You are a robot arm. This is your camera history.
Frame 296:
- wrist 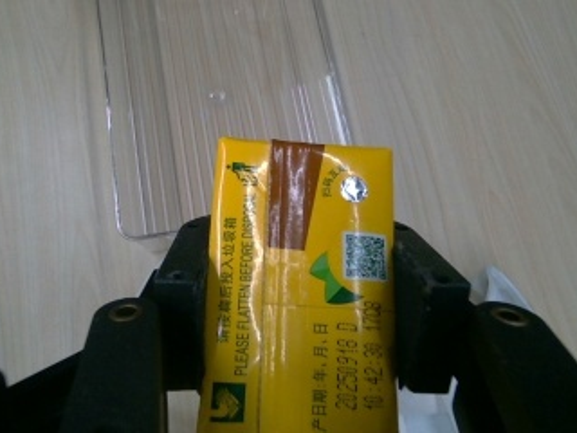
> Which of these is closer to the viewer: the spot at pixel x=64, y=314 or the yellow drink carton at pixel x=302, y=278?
yellow drink carton at pixel x=302, y=278
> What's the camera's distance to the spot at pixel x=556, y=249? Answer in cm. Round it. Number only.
36
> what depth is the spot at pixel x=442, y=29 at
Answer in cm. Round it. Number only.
39
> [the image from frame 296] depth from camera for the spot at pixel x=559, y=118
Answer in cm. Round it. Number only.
39
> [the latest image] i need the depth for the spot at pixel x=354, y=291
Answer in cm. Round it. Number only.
7
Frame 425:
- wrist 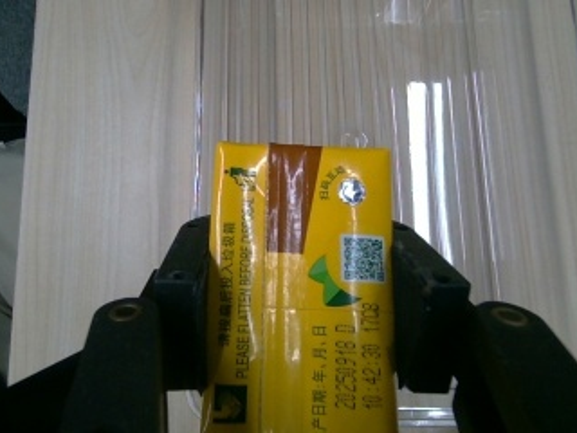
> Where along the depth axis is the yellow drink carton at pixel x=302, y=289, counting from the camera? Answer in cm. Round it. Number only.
7
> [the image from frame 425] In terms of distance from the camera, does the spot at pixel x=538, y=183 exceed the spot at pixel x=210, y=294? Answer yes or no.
yes
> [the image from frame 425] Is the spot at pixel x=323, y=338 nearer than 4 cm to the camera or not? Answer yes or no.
no
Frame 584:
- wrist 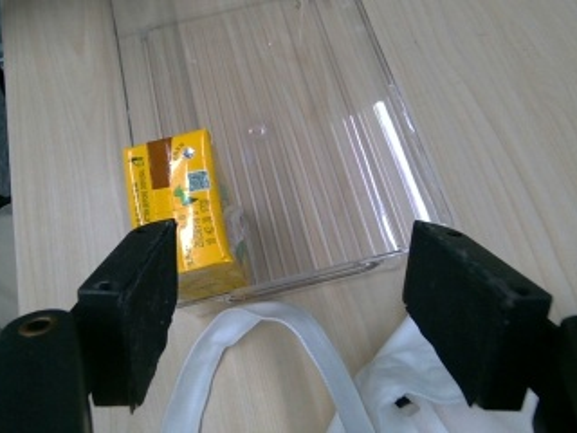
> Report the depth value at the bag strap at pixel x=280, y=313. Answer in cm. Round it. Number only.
22
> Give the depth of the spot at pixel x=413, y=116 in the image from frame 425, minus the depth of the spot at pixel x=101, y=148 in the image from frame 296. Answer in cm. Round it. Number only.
-7
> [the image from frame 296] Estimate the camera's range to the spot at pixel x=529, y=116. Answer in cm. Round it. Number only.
39
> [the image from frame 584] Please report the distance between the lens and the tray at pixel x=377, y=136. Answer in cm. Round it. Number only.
30
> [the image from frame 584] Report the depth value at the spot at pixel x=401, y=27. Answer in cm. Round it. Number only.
34
